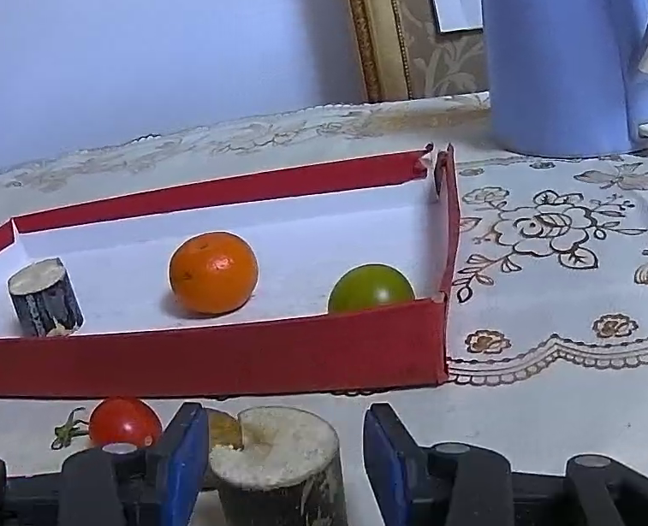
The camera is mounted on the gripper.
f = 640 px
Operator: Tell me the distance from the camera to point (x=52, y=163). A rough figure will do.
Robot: The scene depth at point (x=52, y=163) is 838 mm.
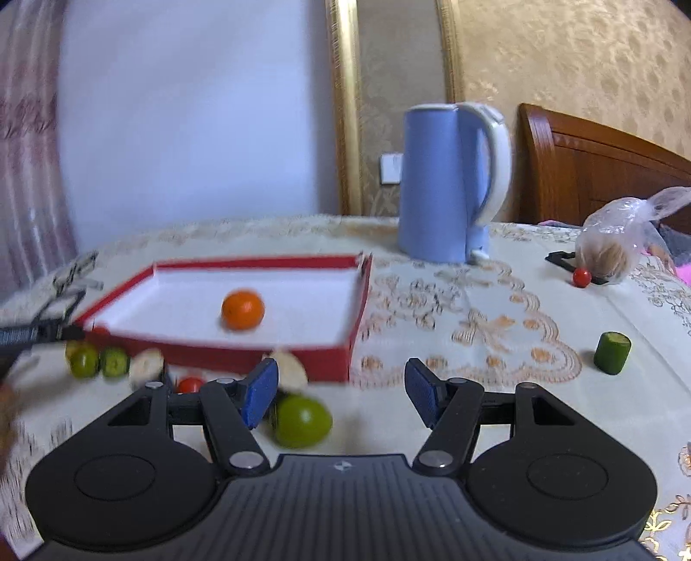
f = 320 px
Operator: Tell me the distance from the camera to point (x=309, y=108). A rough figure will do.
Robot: The scene depth at point (x=309, y=108) is 947 mm.
